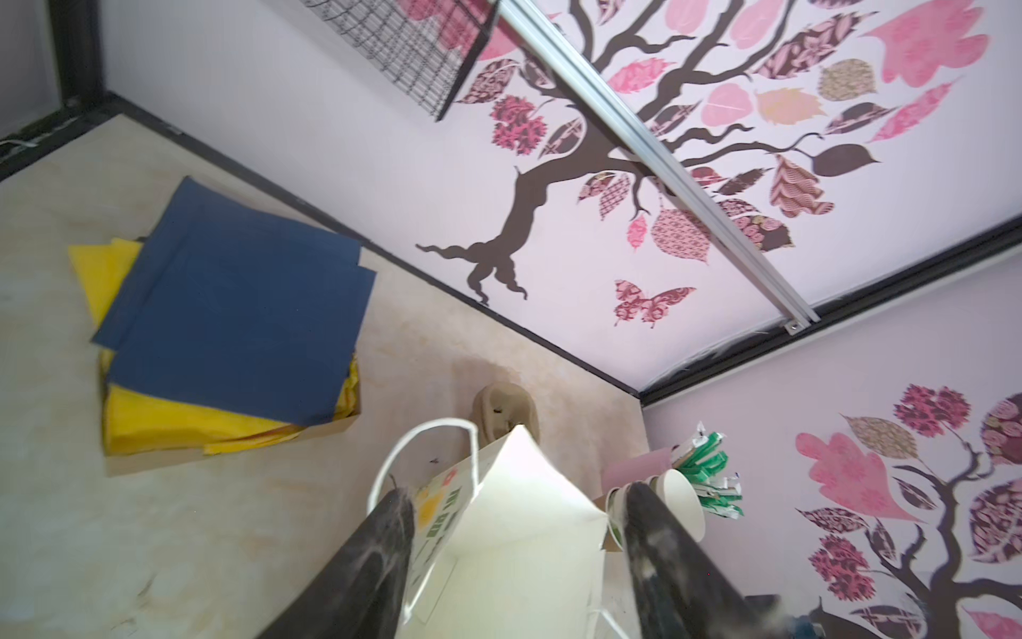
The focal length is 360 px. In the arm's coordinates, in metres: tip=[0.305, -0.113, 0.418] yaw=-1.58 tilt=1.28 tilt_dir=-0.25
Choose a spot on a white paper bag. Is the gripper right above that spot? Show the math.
White paper bag: pixel (526, 542)
Where the gripper would land: (241, 614)
Error right in the picture ≈ 0.205 m
Error up in the picture ≈ 0.049 m
Picture right, in the arm's axes = (cos(yaw), sin(yaw)) = (cos(-1.58), sin(-1.58)) = (-0.009, -1.000)
Picture up, in the arm's axes = (-sin(yaw), cos(yaw)) = (1.000, -0.009)
Move = error right × picture right + error up × picture up = 0.205 × (-0.009, -1.000) + 0.049 × (1.000, -0.009) = (0.047, -0.205) m
New position = tip + move = (0.305, -0.113) + (0.047, -0.205) = (0.352, -0.318) m
Distance to move = √(0.047² + (-0.205)²) = 0.210 m
Lined up (within 0.02 m)? 0.210 ≥ 0.02, so no
